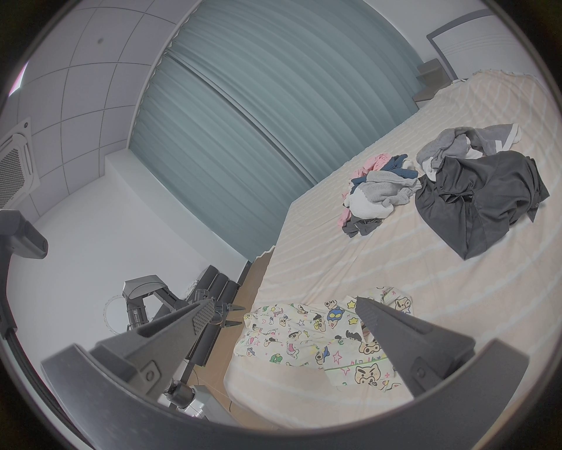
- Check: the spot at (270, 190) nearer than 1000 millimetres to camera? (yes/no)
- no
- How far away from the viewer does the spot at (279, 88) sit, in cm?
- Estimated at 108.8 centimetres.
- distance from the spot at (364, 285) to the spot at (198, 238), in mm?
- ~2216 millimetres
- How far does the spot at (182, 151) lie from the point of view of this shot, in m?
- That's 1.594 metres.
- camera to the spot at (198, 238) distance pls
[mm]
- Roughly 2045 millimetres from the viewpoint.
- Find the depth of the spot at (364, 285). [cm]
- 35.8 centimetres or so.
